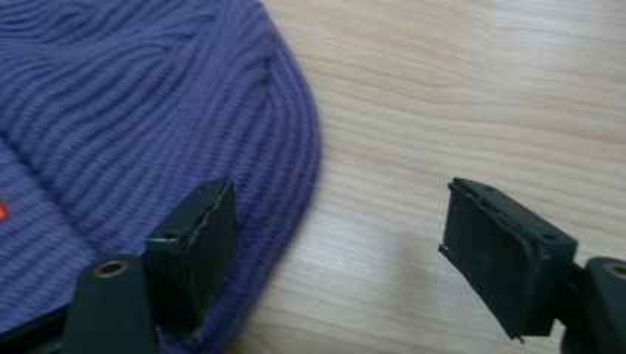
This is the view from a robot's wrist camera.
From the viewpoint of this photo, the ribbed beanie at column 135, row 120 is 0.132 m away.
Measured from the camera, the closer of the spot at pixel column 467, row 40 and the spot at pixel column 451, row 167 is the spot at pixel column 451, row 167.
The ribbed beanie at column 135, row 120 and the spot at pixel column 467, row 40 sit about 0.166 m from each other.
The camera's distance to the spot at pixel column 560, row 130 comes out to 0.144 m.
